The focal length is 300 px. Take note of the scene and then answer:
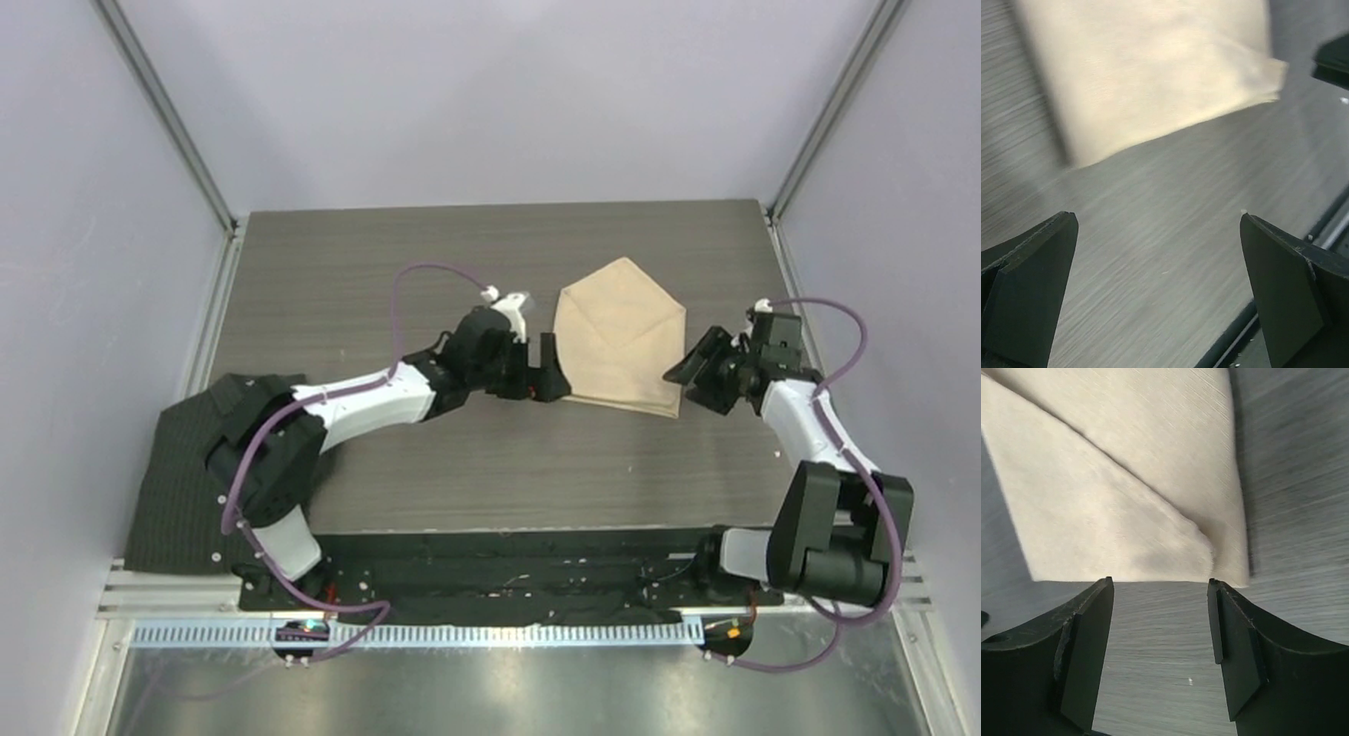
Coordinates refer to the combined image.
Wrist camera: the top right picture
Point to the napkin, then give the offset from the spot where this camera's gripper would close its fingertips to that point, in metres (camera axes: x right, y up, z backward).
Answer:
(1141, 76), offset (-0.015, 0.101, -0.080)

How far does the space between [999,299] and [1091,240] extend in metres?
0.15

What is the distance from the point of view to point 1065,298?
21.8 cm

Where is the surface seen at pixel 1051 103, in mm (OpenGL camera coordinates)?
(-77, 55, -203)

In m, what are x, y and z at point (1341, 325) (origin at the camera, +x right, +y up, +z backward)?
(0.040, -0.032, -0.067)

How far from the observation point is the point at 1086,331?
22.9cm

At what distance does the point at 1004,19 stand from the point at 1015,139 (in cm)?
7.5

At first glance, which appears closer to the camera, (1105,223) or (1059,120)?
(1059,120)

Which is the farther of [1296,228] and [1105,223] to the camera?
[1296,228]

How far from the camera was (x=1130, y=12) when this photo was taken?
0.749 feet

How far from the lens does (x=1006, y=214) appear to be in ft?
0.64

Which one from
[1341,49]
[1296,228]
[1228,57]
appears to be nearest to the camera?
[1341,49]

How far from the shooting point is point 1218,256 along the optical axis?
0.30 metres

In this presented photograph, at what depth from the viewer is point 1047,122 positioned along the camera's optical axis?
205 millimetres

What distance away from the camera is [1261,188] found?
13.15 inches

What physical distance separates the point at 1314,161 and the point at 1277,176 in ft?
0.27

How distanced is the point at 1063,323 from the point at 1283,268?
0.18 m

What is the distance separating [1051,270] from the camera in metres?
0.12
